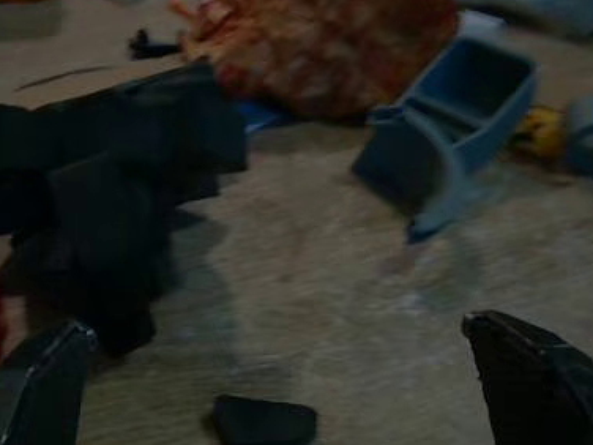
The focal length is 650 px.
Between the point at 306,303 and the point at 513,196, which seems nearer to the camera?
the point at 306,303

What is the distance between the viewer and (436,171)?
0.905 ft

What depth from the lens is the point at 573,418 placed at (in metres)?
0.081

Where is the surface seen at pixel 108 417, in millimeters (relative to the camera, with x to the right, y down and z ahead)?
(-60, 63, 202)

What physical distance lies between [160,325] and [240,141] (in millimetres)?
75

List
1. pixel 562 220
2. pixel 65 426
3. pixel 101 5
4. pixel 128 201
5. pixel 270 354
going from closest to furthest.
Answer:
pixel 65 426, pixel 128 201, pixel 270 354, pixel 562 220, pixel 101 5

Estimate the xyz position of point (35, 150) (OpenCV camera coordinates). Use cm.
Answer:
(-7.7, -2.1, 18.5)

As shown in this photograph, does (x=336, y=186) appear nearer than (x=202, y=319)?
No

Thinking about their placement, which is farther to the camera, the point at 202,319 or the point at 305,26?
the point at 305,26

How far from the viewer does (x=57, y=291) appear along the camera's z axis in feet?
0.658

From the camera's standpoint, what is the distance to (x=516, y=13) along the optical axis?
1.460ft

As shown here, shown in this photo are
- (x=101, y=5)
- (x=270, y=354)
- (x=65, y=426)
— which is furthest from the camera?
(x=101, y=5)

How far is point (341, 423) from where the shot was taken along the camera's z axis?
0.683 feet

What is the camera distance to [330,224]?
0.282 m

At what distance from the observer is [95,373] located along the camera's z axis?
214 millimetres

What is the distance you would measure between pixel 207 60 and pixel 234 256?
105mm

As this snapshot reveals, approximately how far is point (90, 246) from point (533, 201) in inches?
8.37

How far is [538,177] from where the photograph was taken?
12.52 inches

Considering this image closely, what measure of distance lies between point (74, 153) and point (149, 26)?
0.255 meters

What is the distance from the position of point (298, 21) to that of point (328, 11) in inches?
0.63

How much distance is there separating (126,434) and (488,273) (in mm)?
154

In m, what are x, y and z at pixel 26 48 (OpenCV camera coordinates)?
(-0.168, -0.109, 0.390)

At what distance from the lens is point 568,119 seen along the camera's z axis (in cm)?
32.0
